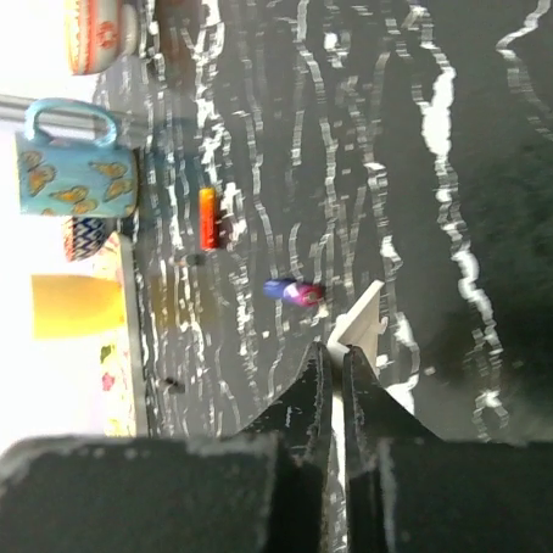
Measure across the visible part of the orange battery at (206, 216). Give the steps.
Actual size ≈ 4.4 cm
Edge pixels: (206, 188), (208, 248)
Size in pixels = √((208 − 206)² + (248 − 188)²) = 60 px
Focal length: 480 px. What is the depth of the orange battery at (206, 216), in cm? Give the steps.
Distance from the camera = focal length × actual size ÷ size in pixels = 480 × 4.4 ÷ 60 = 35.2 cm
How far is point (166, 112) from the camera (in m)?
0.437
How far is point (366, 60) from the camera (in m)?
0.201
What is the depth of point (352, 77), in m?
0.209
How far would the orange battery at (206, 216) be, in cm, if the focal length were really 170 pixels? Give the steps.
Distance from the camera = focal length × actual size ÷ size in pixels = 170 × 4.4 ÷ 60 = 12.5 cm
